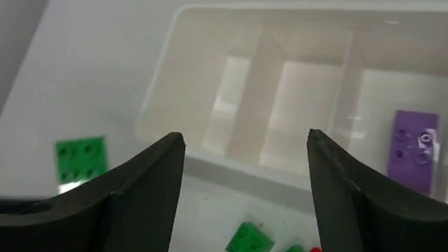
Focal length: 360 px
### Suppose someone exchanges the positions of the green brick at (x=80, y=157) and the square green lego at (x=249, y=246); where would the square green lego at (x=249, y=246) sit relative to the green brick at (x=80, y=157) in the photo, left or right?
left

### What sign is the small purple plastic brick at (x=413, y=146)'s horizontal offset from centre if rightward counts as positive, positive or negative?
positive

### In the camera view, does sliding the square green lego at (x=249, y=246) toward the green brick at (x=80, y=157) mean moving it left or right?
left

### Which side edge, right or left, would the small purple plastic brick at (x=413, y=146) leave the frame through if it took the longest horizontal path out?
left

